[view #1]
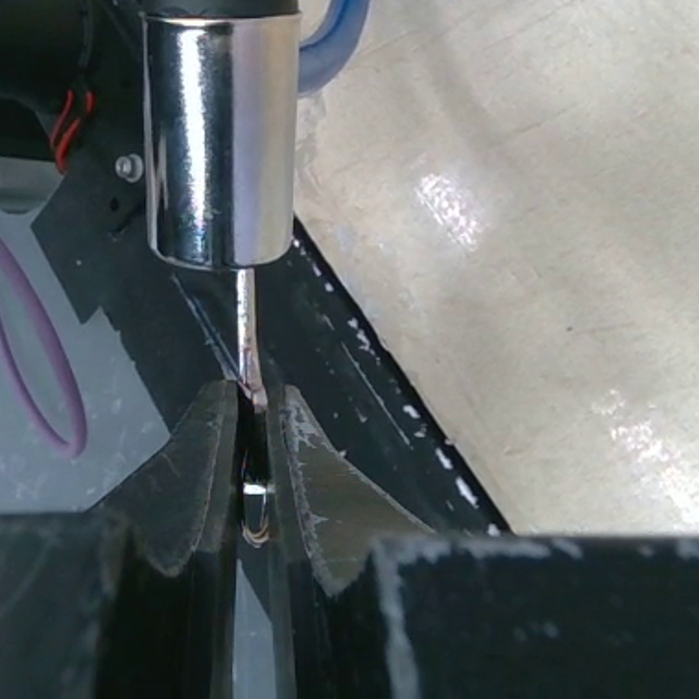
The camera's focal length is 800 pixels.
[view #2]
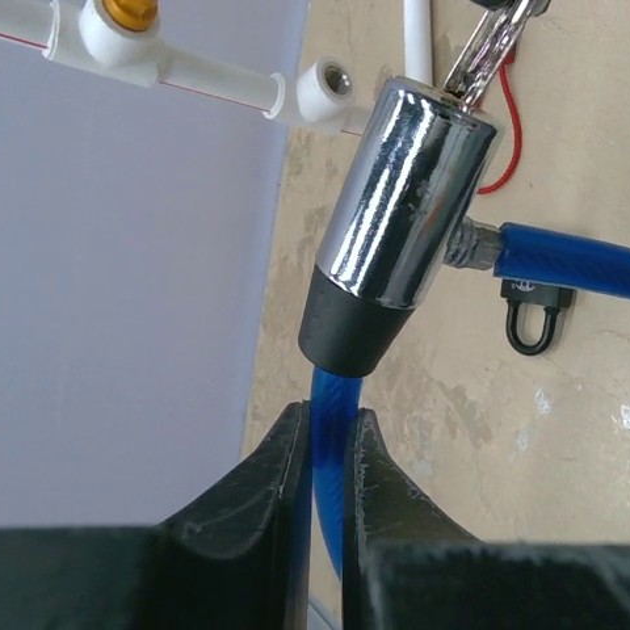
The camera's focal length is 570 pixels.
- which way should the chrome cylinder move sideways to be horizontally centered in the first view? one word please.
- Right
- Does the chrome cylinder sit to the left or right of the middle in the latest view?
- Right
